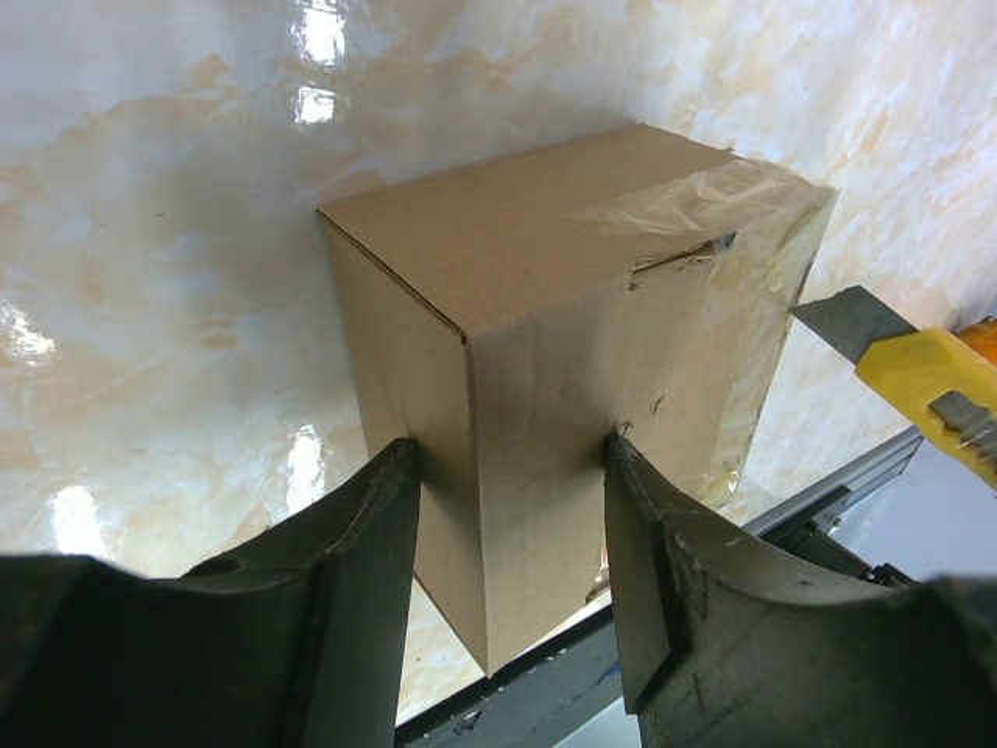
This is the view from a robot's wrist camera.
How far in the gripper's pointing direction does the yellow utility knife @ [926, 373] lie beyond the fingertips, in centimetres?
about 1.0 cm
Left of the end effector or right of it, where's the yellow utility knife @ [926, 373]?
right
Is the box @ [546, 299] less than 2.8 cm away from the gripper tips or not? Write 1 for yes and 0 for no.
0
